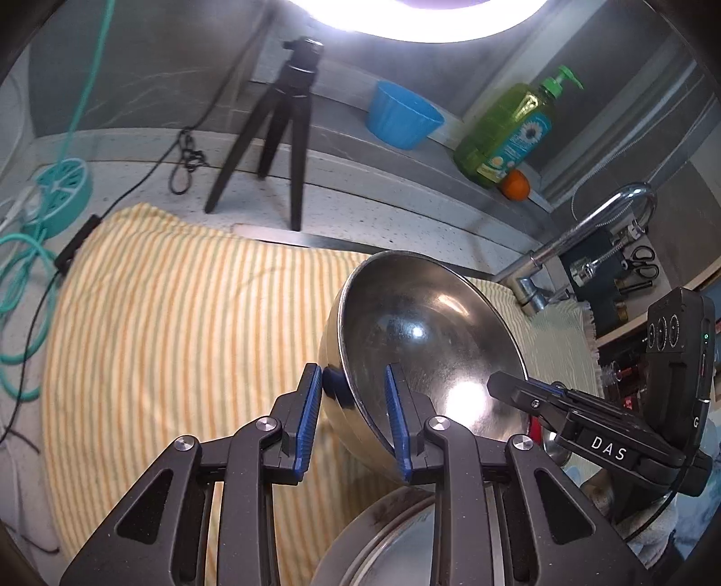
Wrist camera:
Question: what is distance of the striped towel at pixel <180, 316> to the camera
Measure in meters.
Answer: 0.18 m

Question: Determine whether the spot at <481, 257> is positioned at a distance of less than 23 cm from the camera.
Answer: no

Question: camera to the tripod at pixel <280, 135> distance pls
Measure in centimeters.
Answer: 25 cm

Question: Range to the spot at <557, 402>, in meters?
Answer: 0.12 m

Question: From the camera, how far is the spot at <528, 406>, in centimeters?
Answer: 13 cm

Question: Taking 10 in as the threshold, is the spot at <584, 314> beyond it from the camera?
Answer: yes

